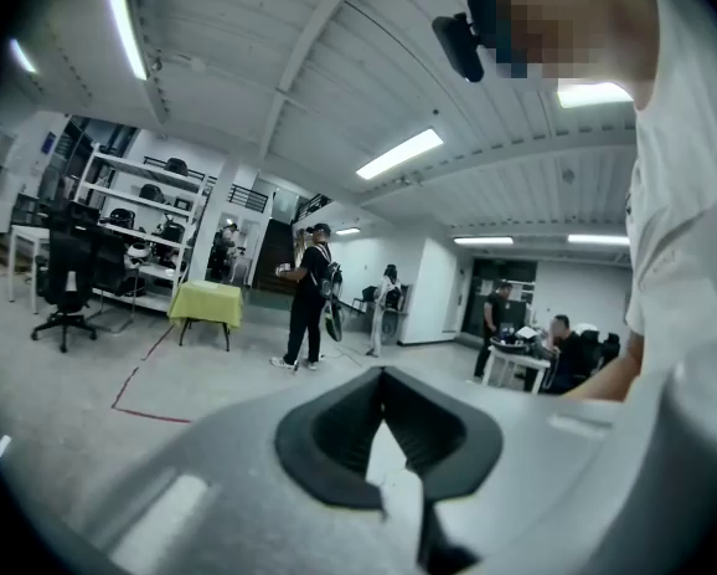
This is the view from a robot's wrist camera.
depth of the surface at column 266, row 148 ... 88.2 inches
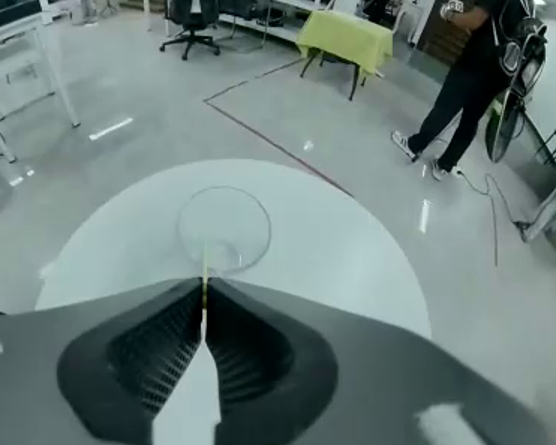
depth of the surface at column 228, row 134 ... 53.4 inches
